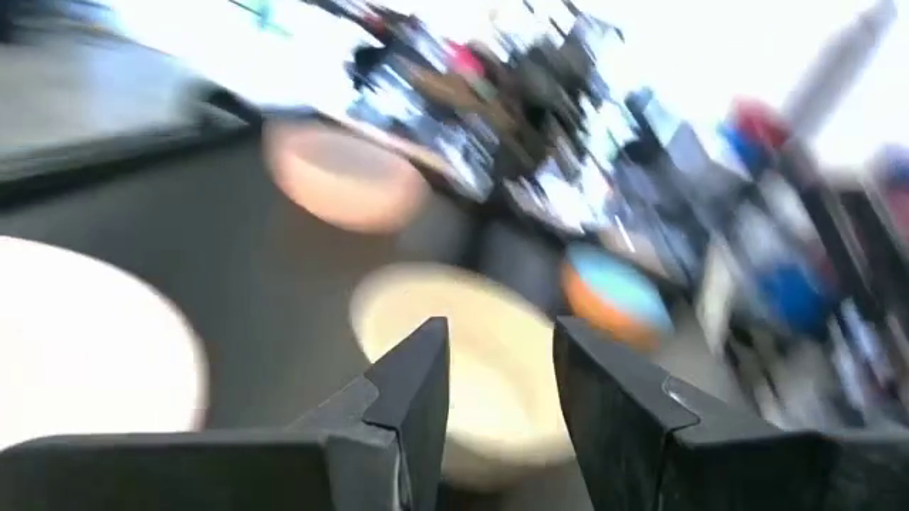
[request] Give me the range from the camera to the white bowl at (487,331).
[reply] 39.9 cm
